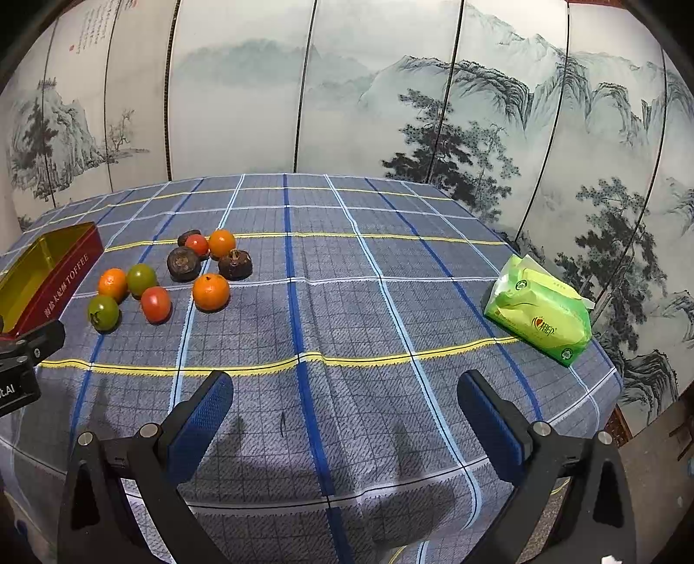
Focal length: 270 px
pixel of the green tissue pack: column 539, row 314
